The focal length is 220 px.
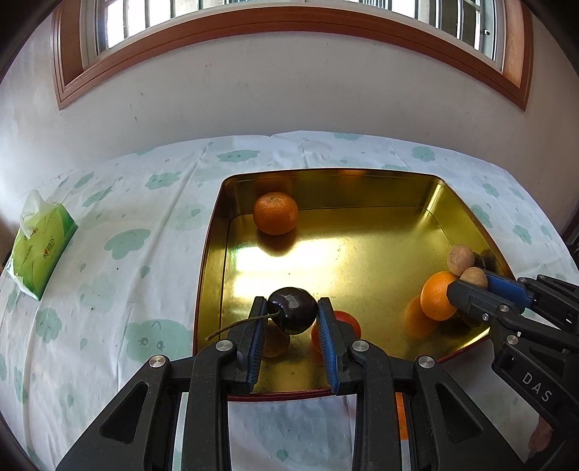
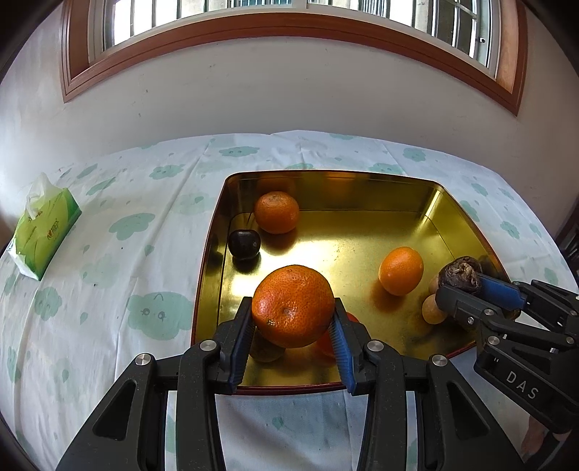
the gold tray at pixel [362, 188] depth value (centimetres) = 22.3
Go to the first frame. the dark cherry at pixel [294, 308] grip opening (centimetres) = 2.3
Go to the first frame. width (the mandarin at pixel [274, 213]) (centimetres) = 4.1
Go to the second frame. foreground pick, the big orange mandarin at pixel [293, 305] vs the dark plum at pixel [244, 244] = big orange mandarin
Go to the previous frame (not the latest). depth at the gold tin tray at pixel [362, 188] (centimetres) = 21.8
